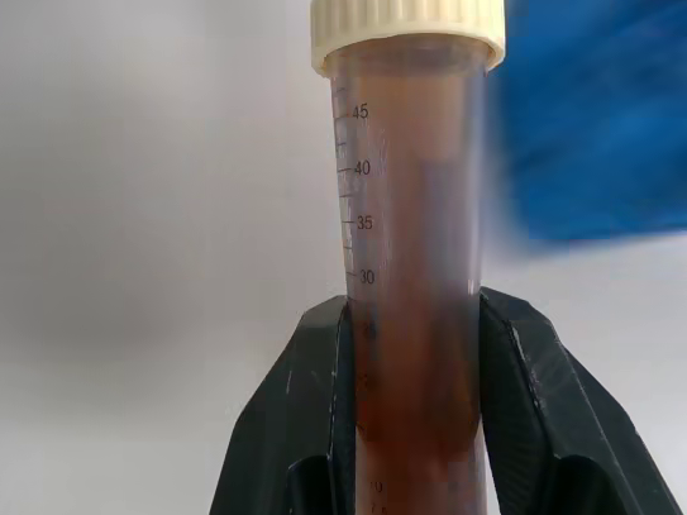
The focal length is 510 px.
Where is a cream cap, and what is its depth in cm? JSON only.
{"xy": [408, 13], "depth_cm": 7.0}
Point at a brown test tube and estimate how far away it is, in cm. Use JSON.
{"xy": [413, 273], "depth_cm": 7.9}
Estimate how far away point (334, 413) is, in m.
0.064
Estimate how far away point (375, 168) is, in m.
0.078
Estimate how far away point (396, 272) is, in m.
0.079
